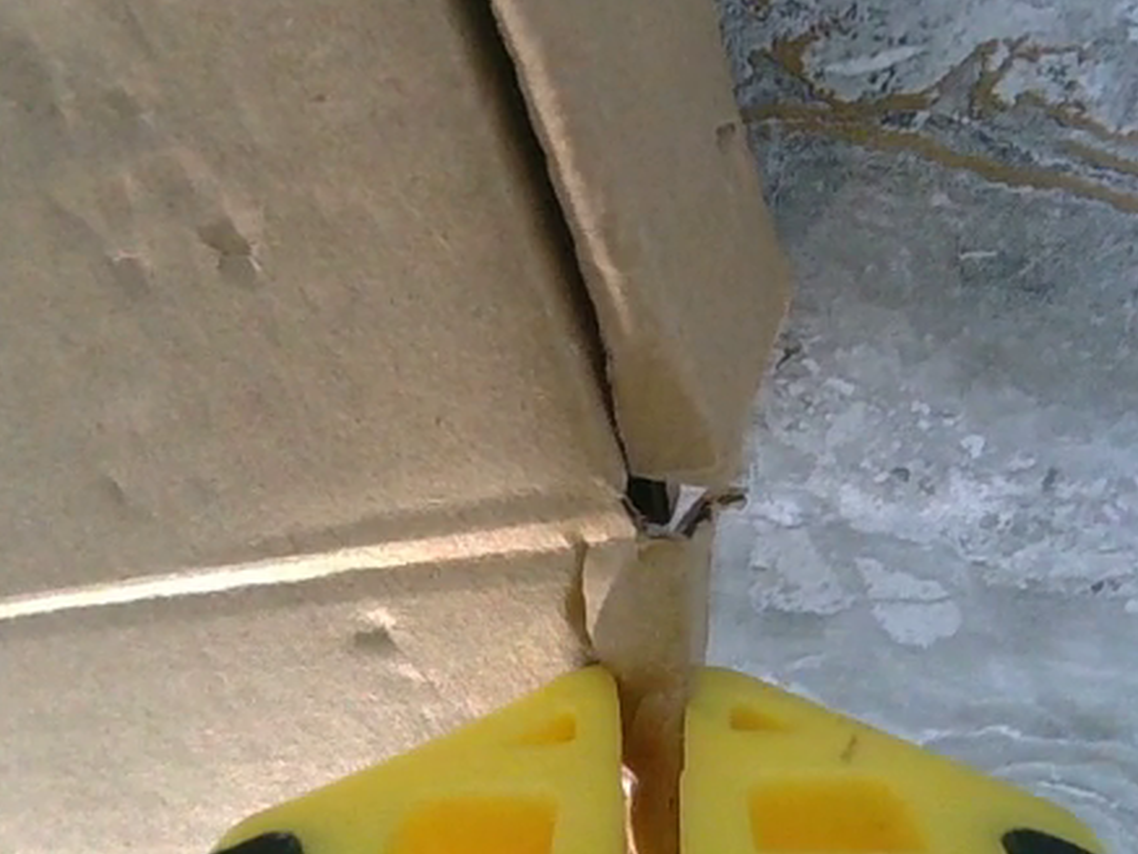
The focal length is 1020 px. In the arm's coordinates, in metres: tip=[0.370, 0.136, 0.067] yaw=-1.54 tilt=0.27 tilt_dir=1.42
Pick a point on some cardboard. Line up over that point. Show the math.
Cardboard: pixel (287, 222)
Where the gripper would land: (750, 454)
Gap right in the image ≈ -0.032 m
Gap up in the image ≈ 0.045 m
Image right, in the arm's axes = (cos(yaw), sin(yaw)) = (cos(-1.54), sin(-1.54)) = (0.031, -1.000)
Image up, in the arm's axes = (-sin(yaw), cos(yaw)) = (1.000, 0.031)
Move = gap right · image right + gap up · image up = -0.032 · (0.031, -1.000) + 0.045 · (1.000, 0.031) = (0.044, 0.033) m
New position = tip + move = (0.370, 0.136) + (0.044, 0.033) = (0.414, 0.169) m
Length of the move = √(0.044² + 0.033²) = 0.055 m
Lined up before moving (within 0.02 m)? 0.055 ≥ 0.02, so no
